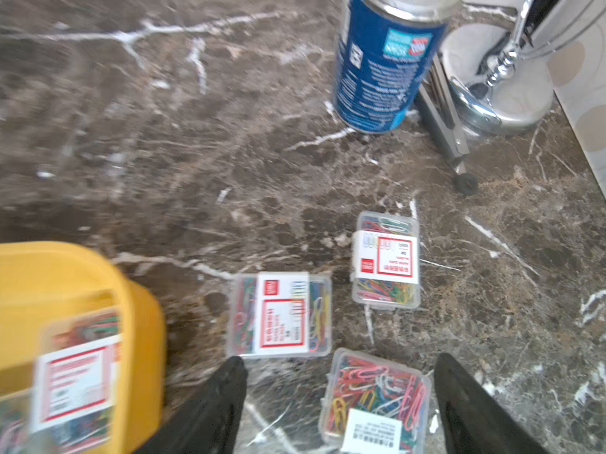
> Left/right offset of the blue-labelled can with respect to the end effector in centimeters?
3.3 centimeters to the right
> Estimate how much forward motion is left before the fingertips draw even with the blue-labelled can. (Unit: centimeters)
15.1 centimeters
